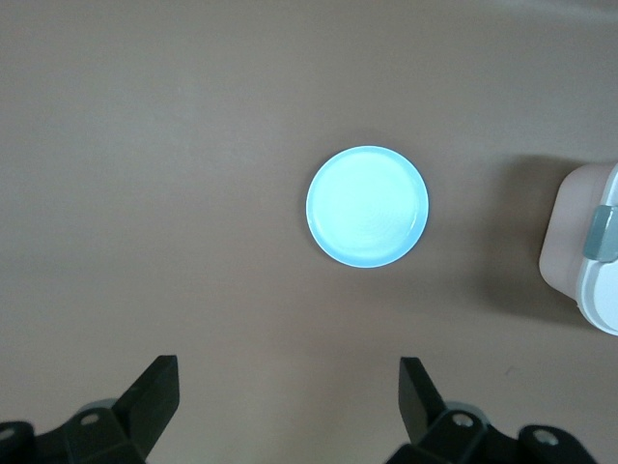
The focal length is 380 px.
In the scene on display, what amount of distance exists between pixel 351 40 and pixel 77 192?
492 millimetres

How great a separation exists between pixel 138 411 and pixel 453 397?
63.6cm

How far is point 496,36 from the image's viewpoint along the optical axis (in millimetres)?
548

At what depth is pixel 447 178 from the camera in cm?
58.1

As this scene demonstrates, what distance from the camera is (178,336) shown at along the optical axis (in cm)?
63.1

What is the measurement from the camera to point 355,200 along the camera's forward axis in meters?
0.581

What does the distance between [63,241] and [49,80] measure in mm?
251

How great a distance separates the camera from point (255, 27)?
0.555 m

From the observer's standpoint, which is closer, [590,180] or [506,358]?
[590,180]

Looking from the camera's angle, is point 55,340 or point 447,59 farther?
point 55,340

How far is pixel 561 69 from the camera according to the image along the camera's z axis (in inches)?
21.74

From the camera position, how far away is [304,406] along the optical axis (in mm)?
645

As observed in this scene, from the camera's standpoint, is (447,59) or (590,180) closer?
(590,180)

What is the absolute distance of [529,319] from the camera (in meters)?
0.612

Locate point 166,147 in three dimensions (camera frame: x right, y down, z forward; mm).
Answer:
(-228, -139, 585)

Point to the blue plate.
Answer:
(367, 206)

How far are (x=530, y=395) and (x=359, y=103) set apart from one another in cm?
56.3

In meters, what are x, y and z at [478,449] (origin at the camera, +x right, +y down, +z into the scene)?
(0.042, 0.054, 0.094)
